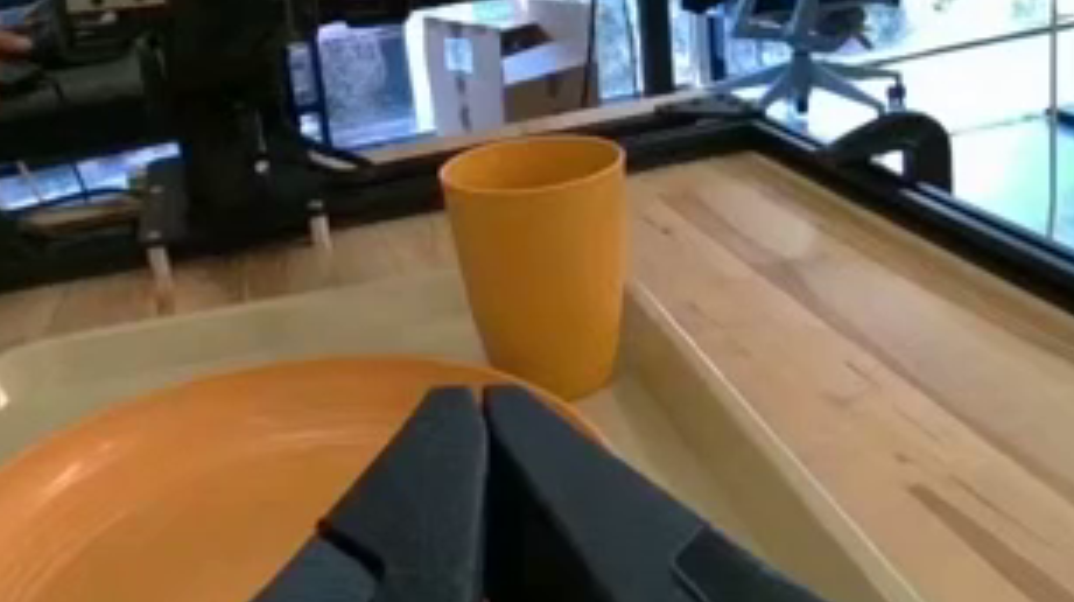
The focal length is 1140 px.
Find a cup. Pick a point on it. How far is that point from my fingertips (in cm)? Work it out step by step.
Where the fingertips would meet: pixel (488, 432), depth ≈ 10.9 cm
Cup: pixel (537, 281), depth ≈ 47.9 cm
Forward = object depth - fingertip depth = 47.9 - 10.9 = 37.0 cm
Right of the fingertips ≈ 5.6 cm
Down from the fingertips ≈ 0.0 cm
Straight-line distance = √(forward² + right² + down²) = √(37.0² + 5.6² + 0.0²) = 37.4 cm
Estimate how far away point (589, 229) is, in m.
0.472
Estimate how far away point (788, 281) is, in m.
0.598
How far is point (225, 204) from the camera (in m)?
0.753
